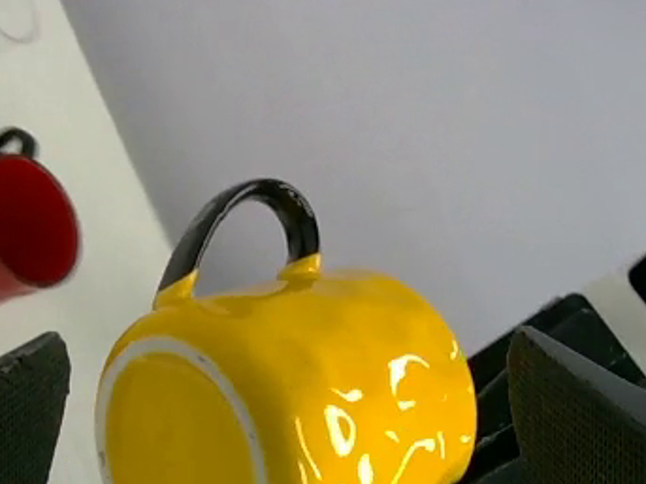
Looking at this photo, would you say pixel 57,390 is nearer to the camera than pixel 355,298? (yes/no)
Yes.
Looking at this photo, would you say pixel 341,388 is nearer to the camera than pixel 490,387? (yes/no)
Yes.
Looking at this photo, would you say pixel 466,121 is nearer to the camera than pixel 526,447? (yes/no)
No.
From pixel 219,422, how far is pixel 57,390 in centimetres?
5.0 cm or so.
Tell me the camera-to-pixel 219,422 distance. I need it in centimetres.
The depth is 17.9 cm.
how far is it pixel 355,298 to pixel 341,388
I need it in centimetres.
approx 3.7 cm
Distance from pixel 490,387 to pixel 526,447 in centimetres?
The distance is about 13.1 cm.
